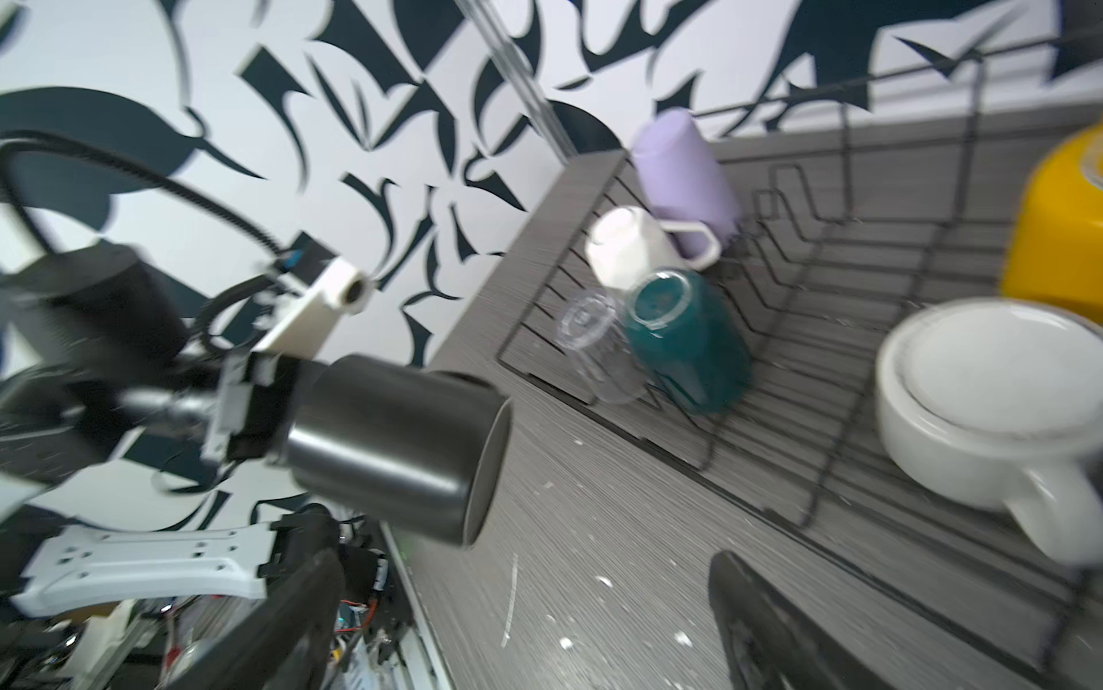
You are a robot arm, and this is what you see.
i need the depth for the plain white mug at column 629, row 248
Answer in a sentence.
I'd say 350 mm.
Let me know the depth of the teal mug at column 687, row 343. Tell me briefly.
Approximately 277 mm.
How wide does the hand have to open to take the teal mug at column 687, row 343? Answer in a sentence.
I'd say 71 mm.
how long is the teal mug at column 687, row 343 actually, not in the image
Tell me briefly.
Approximately 124 mm.
